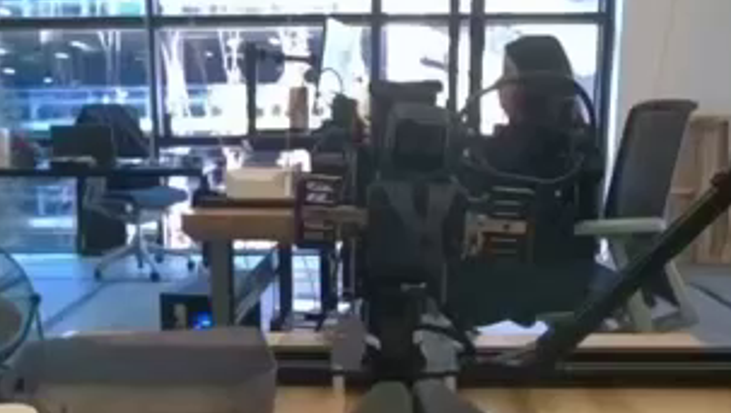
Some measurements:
<question>At what distance from the camera does pixel [6, 225] appear?
A: 3.0 m B: 6.2 m C: 4.3 m D: 2.1 m</question>
<answer>C</answer>
<question>Guess how far pixel [182, 6] is from the lens.
A: 4.5 m B: 2.6 m</question>
<answer>A</answer>
<question>Say the depth of pixel [657, 266].
A: 1.5 m B: 0.7 m C: 3.1 m D: 0.4 m</question>
<answer>B</answer>
<question>how far between pixel [401, 15] and pixel [657, 266]
A: 3.7 m B: 1.9 m</question>
<answer>A</answer>
<question>Distance from camera: which is greater, pixel [63, 97] or pixel [416, 184]?
A: pixel [416, 184] B: pixel [63, 97]</question>
<answer>B</answer>
<question>Camera distance of pixel [613, 35]?
A: 1.3 m B: 2.3 m C: 7.8 m D: 4.3 m</question>
<answer>D</answer>
<question>Pixel [401, 15] is less than 3 m from camera, true?
A: No B: Yes</question>
<answer>A</answer>
